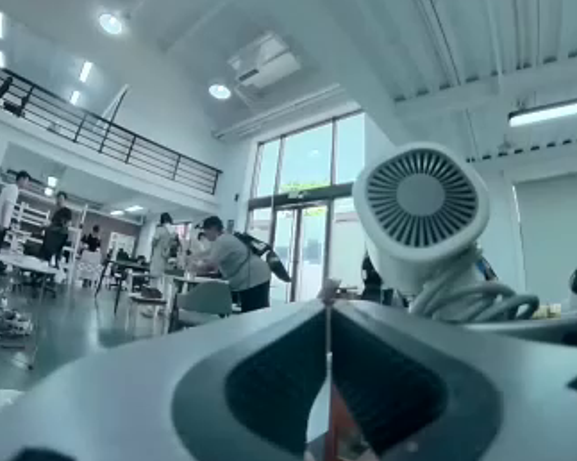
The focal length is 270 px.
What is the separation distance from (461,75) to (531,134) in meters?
1.750

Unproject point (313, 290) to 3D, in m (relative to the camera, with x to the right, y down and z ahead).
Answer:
(0.467, 1.166, 5.278)

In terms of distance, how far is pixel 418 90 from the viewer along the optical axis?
6.666 ft

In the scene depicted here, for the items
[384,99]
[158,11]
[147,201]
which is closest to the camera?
[384,99]

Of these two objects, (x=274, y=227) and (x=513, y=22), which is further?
(x=274, y=227)

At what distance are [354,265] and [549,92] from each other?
3.950 m

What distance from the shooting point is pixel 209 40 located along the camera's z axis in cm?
497.8

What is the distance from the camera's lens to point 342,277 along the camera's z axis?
496.6 cm

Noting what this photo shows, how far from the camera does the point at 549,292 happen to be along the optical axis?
2.609 m

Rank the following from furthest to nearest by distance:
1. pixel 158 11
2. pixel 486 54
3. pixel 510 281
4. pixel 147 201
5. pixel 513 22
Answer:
pixel 147 201, pixel 158 11, pixel 510 281, pixel 486 54, pixel 513 22

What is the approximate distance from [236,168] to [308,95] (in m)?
2.795

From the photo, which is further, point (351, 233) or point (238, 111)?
point (238, 111)

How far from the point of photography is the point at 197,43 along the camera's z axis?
16.799ft

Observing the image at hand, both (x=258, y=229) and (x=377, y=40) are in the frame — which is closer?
(x=377, y=40)

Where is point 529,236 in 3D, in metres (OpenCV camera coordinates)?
(3.195, 0.251, 2.830)

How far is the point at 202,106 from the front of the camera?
6826 millimetres

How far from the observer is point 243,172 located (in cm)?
679.2

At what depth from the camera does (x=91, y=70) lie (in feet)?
16.614

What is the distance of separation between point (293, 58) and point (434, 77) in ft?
12.156

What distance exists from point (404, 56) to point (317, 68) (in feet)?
13.752

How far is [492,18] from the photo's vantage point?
964 millimetres

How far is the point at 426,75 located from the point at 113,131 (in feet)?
20.696

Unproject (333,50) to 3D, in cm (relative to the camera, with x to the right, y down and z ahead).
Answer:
(28.2, -121.5, 154.4)
